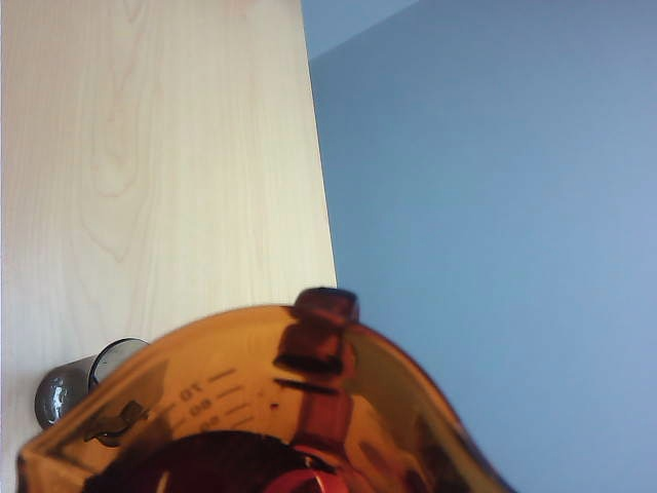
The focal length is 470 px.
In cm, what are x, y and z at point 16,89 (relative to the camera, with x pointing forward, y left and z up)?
(34.9, 23.7, 11.6)

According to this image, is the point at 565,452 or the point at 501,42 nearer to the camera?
the point at 565,452

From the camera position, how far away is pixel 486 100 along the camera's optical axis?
71.69 inches

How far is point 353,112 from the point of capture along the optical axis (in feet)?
7.250

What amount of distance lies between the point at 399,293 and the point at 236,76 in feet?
4.150

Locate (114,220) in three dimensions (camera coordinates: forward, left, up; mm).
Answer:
(391, 183, 21)

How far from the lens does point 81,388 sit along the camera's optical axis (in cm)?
28.7

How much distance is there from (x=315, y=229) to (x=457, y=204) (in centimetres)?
115.4

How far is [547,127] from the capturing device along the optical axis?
1648mm

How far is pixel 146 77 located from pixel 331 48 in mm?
2204

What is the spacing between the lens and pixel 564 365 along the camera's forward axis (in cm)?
142.2

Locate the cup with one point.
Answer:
(258,402)

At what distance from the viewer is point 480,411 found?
151.7cm

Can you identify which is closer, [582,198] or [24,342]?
[24,342]

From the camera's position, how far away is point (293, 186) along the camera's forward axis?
689mm

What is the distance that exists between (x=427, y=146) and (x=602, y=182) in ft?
2.150

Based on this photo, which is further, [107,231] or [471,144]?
[471,144]

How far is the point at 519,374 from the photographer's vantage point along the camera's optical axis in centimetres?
147.9
